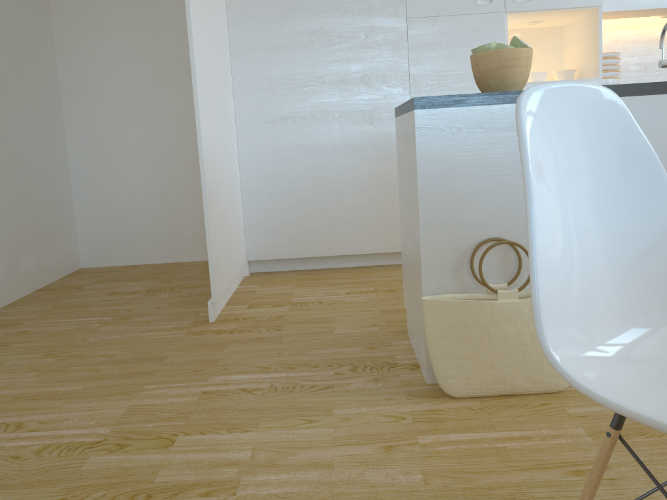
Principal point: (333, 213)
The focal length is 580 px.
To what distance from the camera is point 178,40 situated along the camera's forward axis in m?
4.14

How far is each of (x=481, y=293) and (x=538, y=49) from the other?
111 inches

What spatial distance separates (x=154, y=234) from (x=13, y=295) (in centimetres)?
109

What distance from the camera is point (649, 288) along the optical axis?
38.4 inches

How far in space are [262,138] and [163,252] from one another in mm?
1334

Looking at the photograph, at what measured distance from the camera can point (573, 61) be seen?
13.0ft

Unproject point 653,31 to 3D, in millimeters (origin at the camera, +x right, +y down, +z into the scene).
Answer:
(2279, -1297, 4105)

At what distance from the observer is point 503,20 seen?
11.6 ft

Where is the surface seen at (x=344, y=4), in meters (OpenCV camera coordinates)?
(0.07, -1.28, 3.52)

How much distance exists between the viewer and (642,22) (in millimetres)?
4098

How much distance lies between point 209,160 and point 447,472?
1872mm

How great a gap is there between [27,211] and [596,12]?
378 cm

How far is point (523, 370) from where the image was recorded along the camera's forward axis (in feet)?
5.84

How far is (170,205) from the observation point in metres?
4.29

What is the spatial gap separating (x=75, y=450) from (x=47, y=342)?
1.15 m

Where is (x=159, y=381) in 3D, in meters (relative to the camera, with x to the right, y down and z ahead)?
(-0.63, 0.61, 2.10)

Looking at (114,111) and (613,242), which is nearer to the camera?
(613,242)

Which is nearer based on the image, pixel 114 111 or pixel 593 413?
pixel 593 413

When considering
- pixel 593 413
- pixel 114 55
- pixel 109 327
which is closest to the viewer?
pixel 593 413

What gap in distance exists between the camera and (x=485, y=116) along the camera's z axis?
1828 millimetres

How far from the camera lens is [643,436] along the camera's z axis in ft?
5.02

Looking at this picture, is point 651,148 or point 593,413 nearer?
point 651,148

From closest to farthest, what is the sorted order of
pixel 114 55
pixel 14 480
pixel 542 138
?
pixel 542 138 → pixel 14 480 → pixel 114 55
